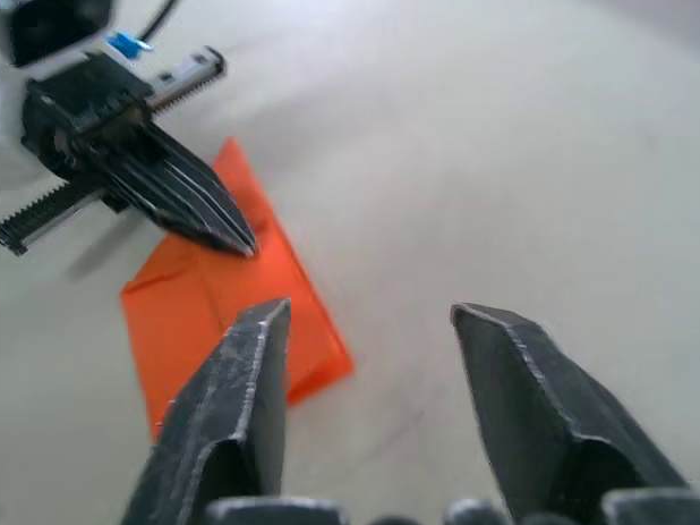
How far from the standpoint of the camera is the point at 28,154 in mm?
181

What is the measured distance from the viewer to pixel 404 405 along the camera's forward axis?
14.3 cm

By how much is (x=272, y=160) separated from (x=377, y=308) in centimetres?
10.3

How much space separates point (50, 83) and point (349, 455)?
0.585 ft

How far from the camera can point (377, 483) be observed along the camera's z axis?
0.132 meters

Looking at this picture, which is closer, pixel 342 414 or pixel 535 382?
pixel 535 382

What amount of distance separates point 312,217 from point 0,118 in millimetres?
132

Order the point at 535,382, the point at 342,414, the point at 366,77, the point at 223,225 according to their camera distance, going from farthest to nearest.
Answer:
1. the point at 366,77
2. the point at 223,225
3. the point at 342,414
4. the point at 535,382

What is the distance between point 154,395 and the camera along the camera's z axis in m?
0.165

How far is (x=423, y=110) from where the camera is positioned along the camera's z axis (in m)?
0.220

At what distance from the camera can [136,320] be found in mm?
186

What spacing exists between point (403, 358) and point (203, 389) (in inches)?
3.76

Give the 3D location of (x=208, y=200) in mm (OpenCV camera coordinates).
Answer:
(-58, -26, 182)

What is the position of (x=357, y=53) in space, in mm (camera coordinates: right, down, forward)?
(4, -123, 260)

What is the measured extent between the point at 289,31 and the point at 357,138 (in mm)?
130

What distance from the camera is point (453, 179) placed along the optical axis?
190 millimetres

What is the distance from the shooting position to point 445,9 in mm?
266

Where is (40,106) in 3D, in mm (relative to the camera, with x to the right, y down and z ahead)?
(-120, -61, 168)

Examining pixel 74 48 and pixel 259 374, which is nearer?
pixel 259 374

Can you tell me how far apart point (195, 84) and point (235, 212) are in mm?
68

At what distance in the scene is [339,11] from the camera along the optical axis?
29.5 centimetres

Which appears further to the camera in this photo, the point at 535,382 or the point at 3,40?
the point at 3,40

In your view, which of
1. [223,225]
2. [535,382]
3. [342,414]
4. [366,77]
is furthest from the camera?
[366,77]
